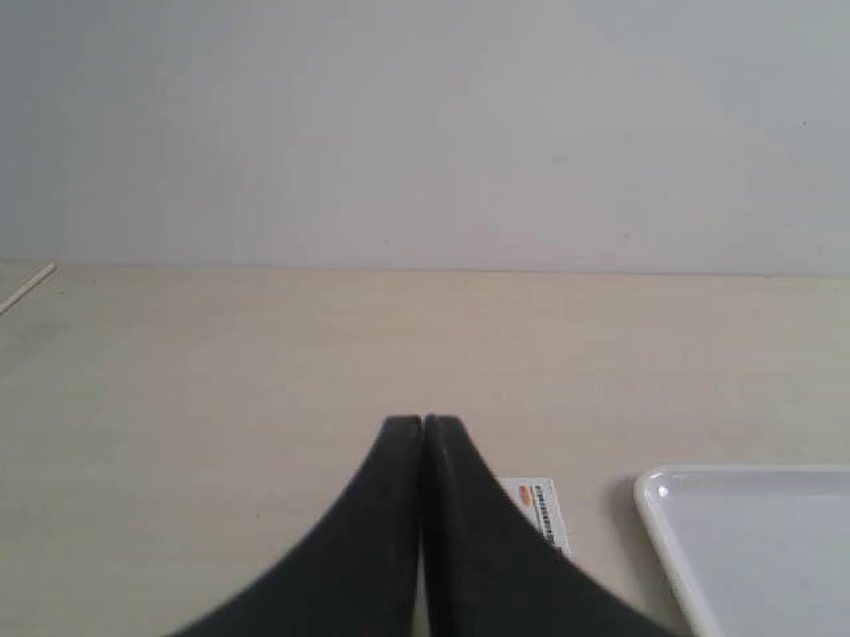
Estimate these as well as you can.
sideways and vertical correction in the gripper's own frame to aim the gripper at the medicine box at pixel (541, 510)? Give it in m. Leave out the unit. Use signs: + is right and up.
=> (0.069, -0.189)
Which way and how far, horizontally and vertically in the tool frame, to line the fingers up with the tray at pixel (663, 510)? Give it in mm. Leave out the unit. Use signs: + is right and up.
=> (142, -191)
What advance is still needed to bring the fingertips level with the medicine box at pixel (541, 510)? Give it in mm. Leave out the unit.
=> 220
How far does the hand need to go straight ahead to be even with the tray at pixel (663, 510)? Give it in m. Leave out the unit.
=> 0.222
